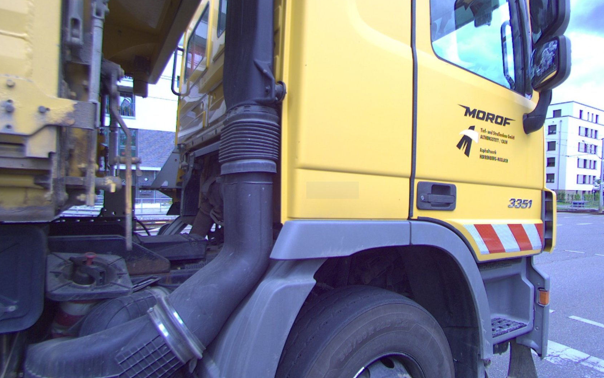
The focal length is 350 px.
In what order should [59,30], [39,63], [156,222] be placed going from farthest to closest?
[156,222] → [59,30] → [39,63]

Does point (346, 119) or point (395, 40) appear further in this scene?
point (346, 119)

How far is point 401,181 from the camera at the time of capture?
1414 millimetres

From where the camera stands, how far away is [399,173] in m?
1.27

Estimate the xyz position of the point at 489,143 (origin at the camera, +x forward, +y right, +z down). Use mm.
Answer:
(1741, 933, -220)

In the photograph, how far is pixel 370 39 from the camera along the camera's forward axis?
3.88ft

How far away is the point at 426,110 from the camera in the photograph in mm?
1288

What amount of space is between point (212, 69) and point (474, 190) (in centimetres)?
118

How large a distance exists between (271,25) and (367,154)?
64 cm

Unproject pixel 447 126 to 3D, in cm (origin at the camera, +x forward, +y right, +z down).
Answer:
(152, 63, -26)

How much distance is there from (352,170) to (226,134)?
0.61m

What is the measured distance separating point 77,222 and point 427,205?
6.96 ft

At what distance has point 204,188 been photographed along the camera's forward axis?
4.07ft

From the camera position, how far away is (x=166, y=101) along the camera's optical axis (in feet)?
10.3

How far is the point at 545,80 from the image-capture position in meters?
1.71

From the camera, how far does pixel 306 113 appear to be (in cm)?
148

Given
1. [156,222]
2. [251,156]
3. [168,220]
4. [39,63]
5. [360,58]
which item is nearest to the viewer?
[251,156]

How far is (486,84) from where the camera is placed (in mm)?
1724

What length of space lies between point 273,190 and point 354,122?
456 millimetres

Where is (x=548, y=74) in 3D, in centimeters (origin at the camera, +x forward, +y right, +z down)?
(164, 116, -52)

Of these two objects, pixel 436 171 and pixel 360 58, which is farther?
pixel 436 171

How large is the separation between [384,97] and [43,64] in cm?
132
